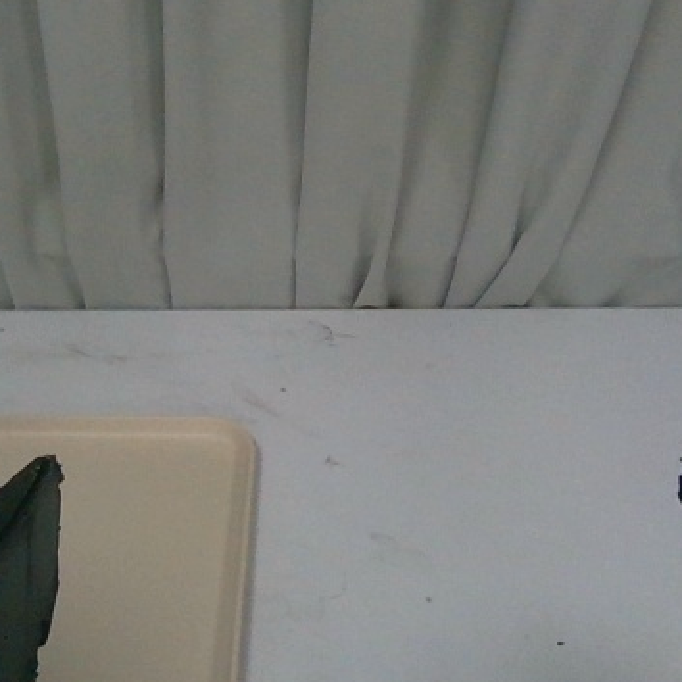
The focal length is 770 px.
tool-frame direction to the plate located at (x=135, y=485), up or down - Down.
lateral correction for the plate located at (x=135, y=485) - Left.
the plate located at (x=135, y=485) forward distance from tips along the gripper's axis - 26 cm.
